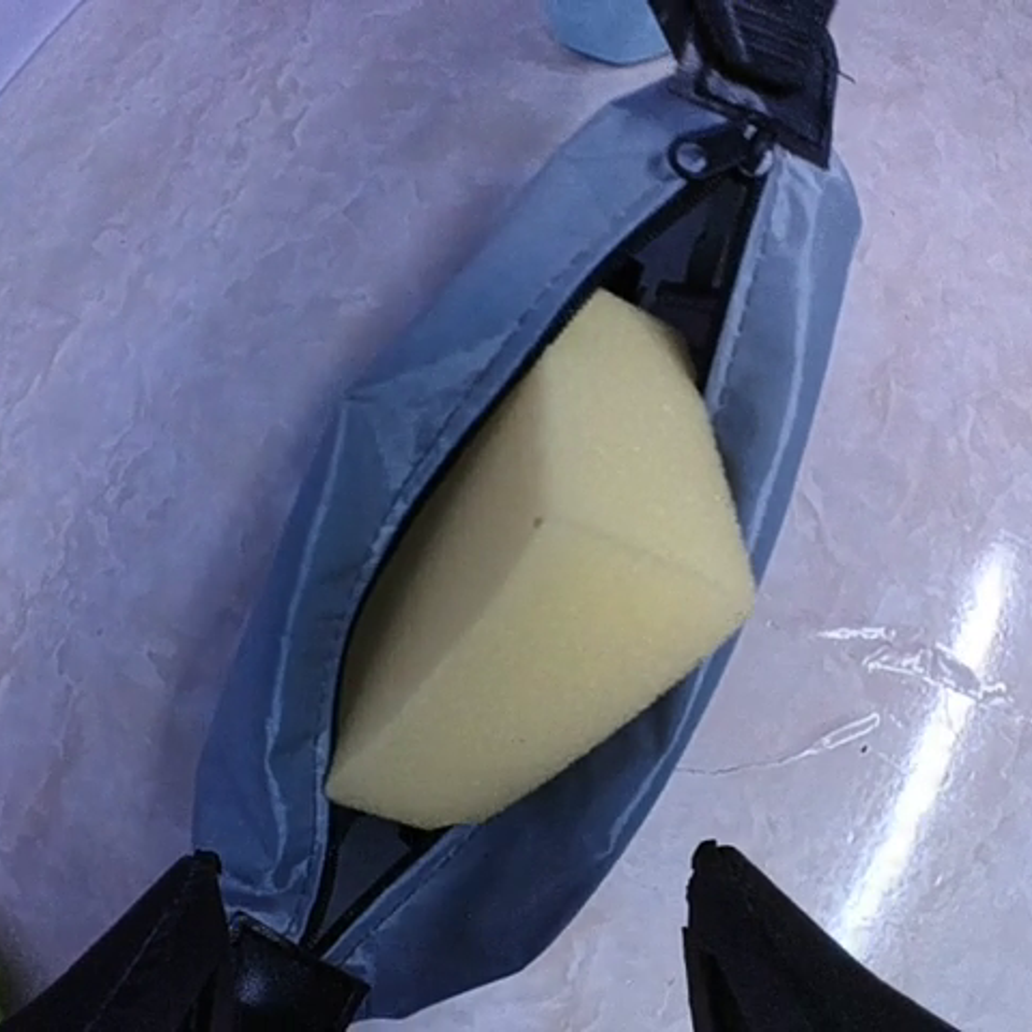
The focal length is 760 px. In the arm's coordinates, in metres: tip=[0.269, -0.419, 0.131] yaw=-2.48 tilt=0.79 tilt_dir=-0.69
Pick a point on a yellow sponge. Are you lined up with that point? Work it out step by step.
Yellow sponge: pixel (570, 570)
Spot straight below the gripper: (513, 845)
Error right in the image ≈ 0.018 m
Error up in the image ≈ 0.041 m
Image right, in the arm's axes = (cos(yaw), sin(yaw)) = (cos(-2.48), sin(-2.48)) = (-0.789, -0.614)
Image up, in the arm's axes = (-sin(yaw), cos(yaw)) = (0.614, -0.789)
Move = error right * image right + error up * image up = 0.018 * (-0.789, -0.614) + 0.041 * (0.614, -0.789) = (0.011, -0.043) m
New position = tip + move = (0.269, -0.419) + (0.011, -0.043) = (0.280, -0.462) m
Distance to move = sqrt(0.011^2 + (-0.043)^2) = 0.044 m
Lined up (within 0.02 m)? 0.044 >= 0.02, so no
